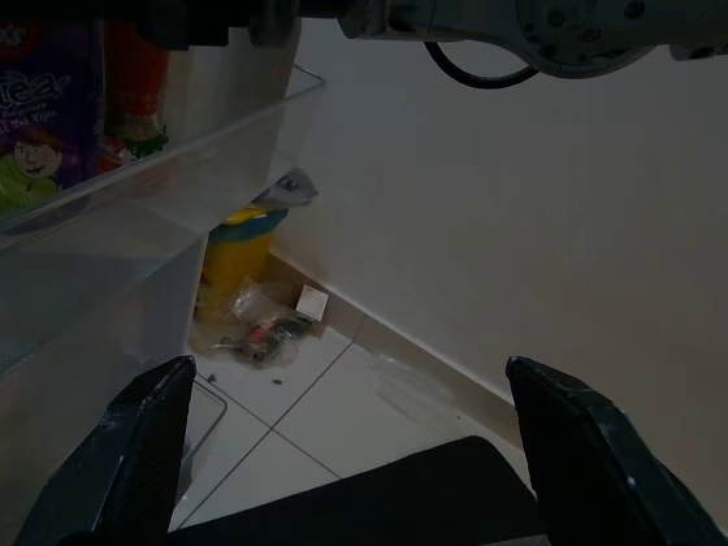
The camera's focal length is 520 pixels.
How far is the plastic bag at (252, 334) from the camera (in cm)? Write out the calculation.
True size ≈ 18.3 cm
Edges: (221, 313), (290, 361)
Size in pixels = √((290 − 221)² + (361 − 313)²) = 84 px
Depth = focal length × true size ÷ size in pixels = 520 × 18.3 ÷ 84 = 113.3 cm
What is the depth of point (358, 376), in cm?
116.2
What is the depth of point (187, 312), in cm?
52.8
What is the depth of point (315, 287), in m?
1.205
